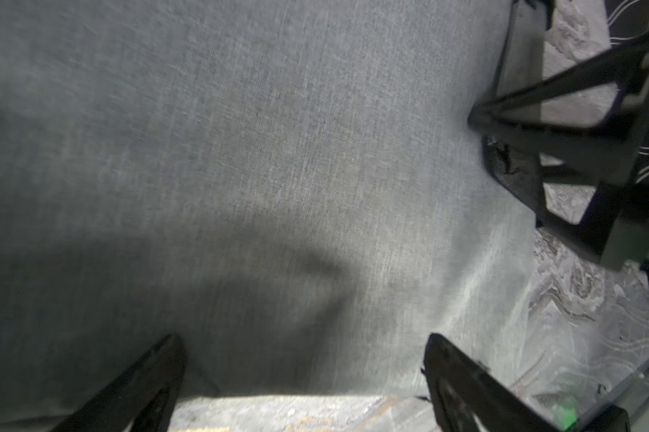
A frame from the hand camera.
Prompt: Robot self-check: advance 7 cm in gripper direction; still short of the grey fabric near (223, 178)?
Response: No.

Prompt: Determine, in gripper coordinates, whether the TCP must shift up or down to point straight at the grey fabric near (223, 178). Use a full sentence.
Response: In the end effector's frame, pointing straight at the grey fabric near (223, 178) requires the gripper to move up.

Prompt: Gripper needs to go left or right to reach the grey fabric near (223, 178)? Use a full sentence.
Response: Horizontally, the grey fabric near (223, 178) is offset from the gripper to the left.

